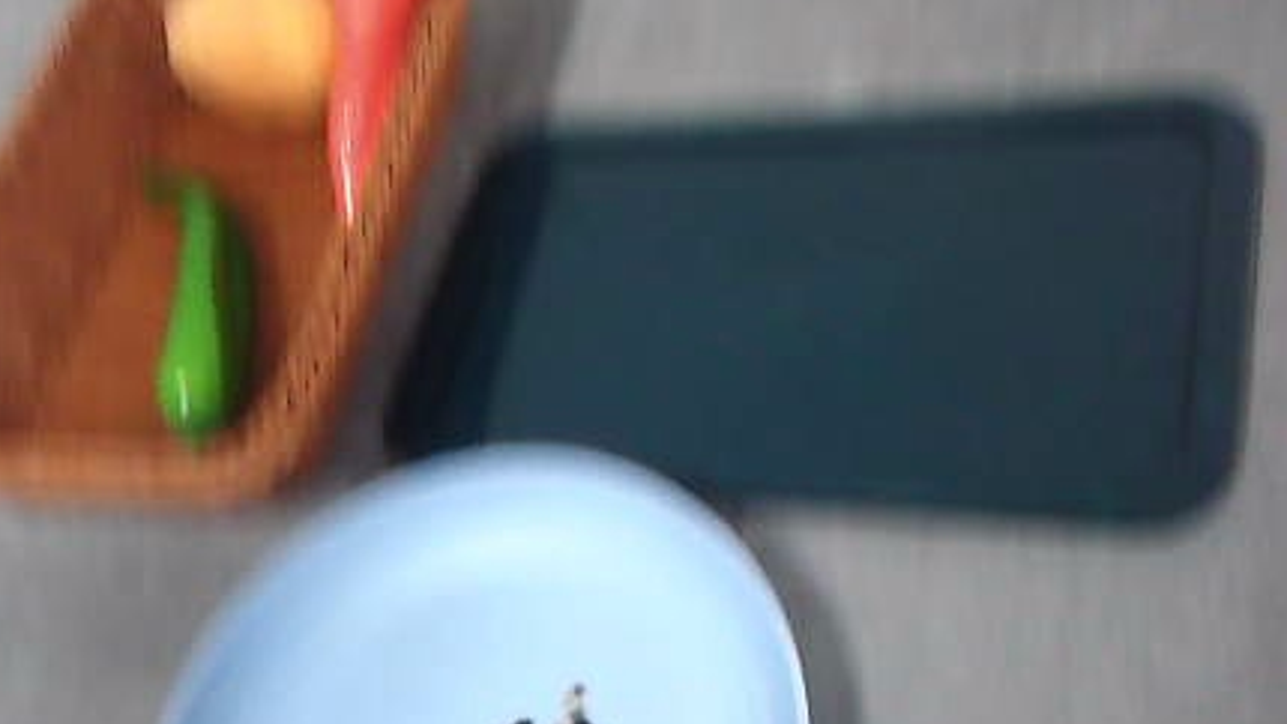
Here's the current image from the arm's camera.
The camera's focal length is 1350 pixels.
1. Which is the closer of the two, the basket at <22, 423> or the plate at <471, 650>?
The plate.
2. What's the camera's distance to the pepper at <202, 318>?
47.6cm.
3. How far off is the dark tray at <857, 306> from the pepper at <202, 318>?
22.6cm.
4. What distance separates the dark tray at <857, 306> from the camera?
43.2cm.
